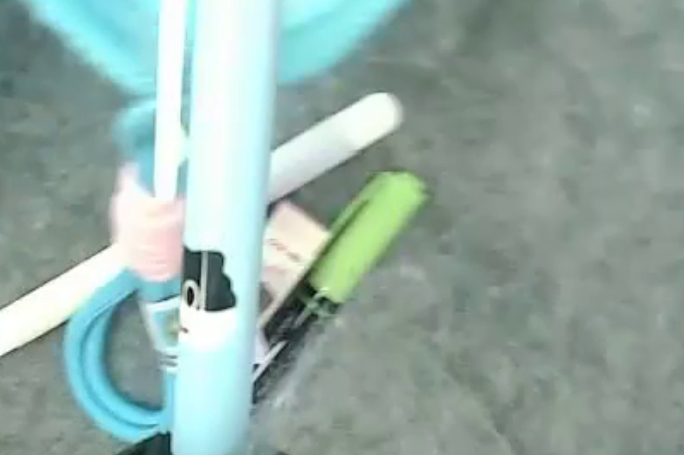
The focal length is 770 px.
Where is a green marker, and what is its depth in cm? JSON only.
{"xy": [365, 229], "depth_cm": 21.7}
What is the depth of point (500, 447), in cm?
24.8
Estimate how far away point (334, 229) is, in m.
0.224
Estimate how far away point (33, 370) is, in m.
0.236
